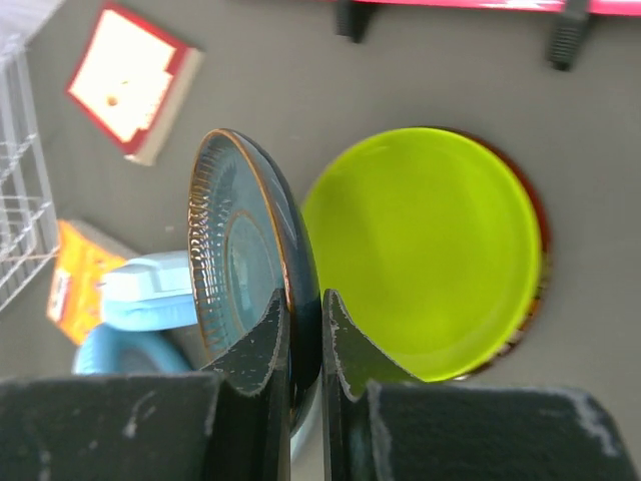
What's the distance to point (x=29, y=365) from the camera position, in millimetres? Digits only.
534

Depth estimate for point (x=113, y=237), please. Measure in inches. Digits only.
17.7

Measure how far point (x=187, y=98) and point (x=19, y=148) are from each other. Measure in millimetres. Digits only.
391

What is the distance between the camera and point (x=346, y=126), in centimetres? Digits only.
29.6

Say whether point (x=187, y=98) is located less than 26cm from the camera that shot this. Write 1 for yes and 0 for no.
0

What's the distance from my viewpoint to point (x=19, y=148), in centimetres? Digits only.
60.3

